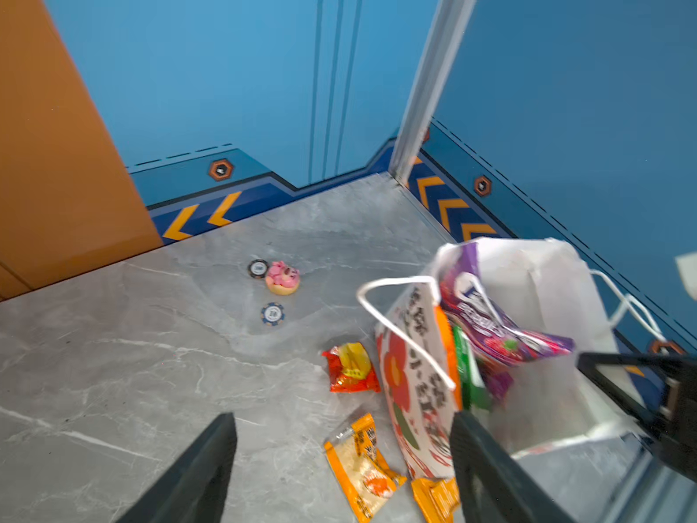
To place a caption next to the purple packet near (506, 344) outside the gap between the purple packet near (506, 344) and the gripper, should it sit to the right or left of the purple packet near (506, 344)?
Right

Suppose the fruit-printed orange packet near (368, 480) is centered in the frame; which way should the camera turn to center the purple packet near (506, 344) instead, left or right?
Right

